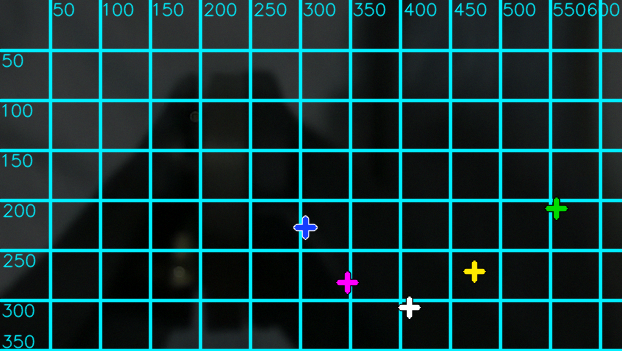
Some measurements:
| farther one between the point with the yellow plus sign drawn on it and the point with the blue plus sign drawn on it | point with the yellow plus sign drawn on it |
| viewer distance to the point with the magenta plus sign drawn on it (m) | 0.071 |
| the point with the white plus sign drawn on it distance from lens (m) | 0.067 |
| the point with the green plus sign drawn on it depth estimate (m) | 0.149 |
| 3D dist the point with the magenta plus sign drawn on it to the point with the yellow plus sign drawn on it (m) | 0.087 |
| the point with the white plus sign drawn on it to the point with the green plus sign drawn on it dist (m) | 0.094 |
